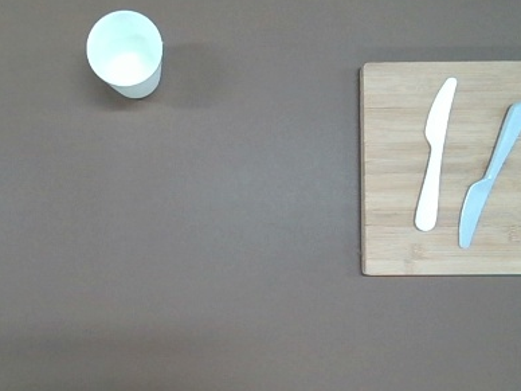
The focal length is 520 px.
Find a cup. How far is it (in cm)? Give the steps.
Pixel: (124, 42)
Opposite edges: (94, 24), (159, 76)
Size in pixels = sqrt((159 - 94)**2 + (76 - 24)**2) = 83 px
Actual size ~ 8.4 cm
Distance from the camera = focal length * actual size / size in pixels = 520 * 8.4 / 83 = 52.6 cm
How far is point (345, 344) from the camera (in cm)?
59.1
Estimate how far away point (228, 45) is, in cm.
59.7
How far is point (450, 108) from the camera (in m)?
0.580
